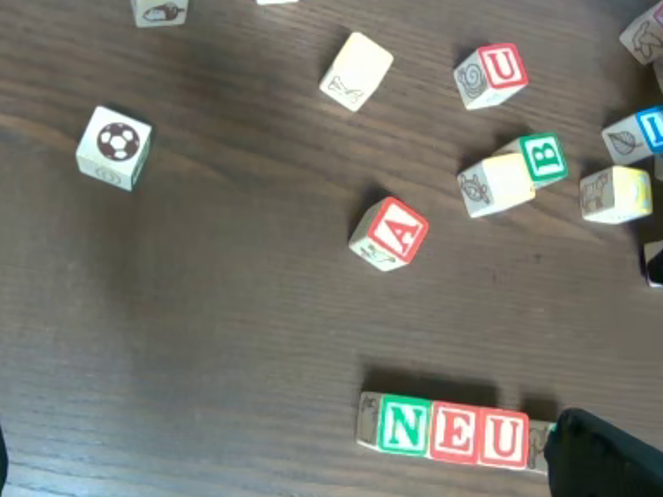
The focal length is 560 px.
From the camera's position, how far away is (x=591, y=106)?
0.432m

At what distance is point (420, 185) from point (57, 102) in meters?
0.226

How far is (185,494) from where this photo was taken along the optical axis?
285 mm

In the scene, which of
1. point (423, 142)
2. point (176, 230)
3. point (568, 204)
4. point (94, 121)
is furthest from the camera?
point (568, 204)

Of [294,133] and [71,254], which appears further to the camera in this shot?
[294,133]

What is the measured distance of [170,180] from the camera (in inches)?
12.39

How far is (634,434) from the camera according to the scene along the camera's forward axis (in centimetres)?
38.6

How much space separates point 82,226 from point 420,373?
0.213 m

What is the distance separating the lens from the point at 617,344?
39.6 centimetres

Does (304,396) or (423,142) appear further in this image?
(423,142)

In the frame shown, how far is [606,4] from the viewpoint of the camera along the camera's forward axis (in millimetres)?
461

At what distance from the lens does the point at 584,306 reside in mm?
393

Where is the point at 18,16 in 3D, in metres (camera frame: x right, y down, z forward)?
(-0.181, -0.134, 0.303)

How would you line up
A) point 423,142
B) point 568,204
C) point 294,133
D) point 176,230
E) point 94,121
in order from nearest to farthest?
point 94,121 → point 176,230 → point 294,133 → point 423,142 → point 568,204

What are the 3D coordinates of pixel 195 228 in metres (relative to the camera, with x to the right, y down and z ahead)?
(-0.078, -0.011, 0.314)

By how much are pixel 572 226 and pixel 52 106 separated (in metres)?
0.344

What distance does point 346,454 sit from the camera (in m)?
0.319

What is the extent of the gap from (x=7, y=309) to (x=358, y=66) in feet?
0.783

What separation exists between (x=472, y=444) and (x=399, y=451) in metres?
0.043

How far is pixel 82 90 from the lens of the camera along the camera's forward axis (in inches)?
12.10

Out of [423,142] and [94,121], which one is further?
[423,142]

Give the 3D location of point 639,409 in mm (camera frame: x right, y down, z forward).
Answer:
(201, 106, 391)

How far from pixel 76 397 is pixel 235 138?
0.558 feet
